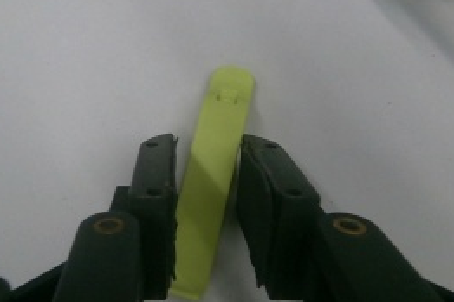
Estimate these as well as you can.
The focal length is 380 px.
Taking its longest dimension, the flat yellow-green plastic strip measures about 2.6 inches.
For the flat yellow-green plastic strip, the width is 0.4 inches.
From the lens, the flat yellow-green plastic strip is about 3.4 inches away.
